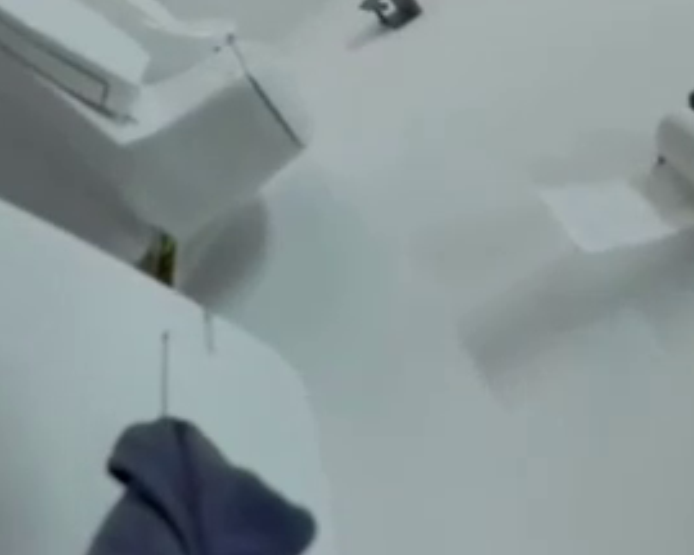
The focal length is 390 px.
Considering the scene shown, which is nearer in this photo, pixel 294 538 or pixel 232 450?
pixel 294 538

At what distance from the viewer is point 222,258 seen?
94.3 cm

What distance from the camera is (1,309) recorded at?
0.485 ft

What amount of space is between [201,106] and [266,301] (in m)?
0.362

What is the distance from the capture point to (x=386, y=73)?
3.569 feet

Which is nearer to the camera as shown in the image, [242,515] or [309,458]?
[242,515]

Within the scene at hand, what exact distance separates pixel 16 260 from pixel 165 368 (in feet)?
0.385

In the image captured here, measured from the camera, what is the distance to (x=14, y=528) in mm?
93

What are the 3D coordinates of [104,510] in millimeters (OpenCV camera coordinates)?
(-110, 106, 134)

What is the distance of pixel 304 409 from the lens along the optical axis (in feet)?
1.206

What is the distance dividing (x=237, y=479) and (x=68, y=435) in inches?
4.35

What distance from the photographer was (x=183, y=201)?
0.680 m

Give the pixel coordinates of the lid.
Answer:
(39, 32)

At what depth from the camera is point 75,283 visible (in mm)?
205

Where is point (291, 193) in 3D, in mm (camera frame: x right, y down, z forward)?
(-124, -201, 967)

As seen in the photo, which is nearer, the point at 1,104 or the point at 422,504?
the point at 422,504

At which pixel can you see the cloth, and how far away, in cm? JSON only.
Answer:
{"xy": [196, 517], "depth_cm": 8.8}

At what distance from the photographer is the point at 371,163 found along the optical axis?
0.871 metres

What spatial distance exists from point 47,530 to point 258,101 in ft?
2.117
